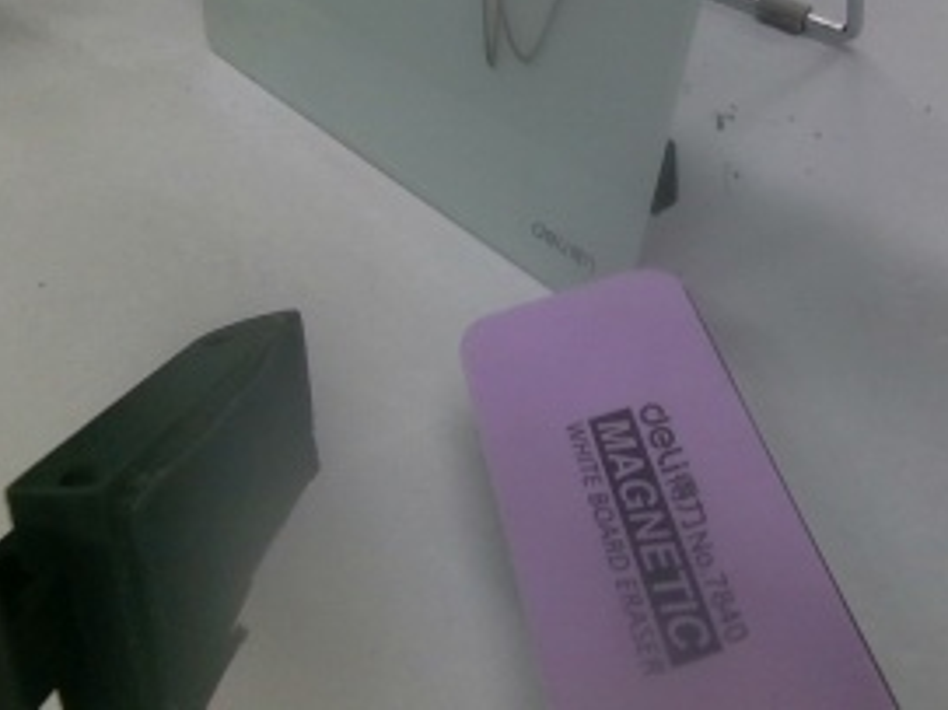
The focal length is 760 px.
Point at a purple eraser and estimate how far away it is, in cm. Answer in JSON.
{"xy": [683, 606], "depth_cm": 12.3}
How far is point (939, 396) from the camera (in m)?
0.173
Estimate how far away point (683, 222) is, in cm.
21.5
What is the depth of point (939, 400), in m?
0.172
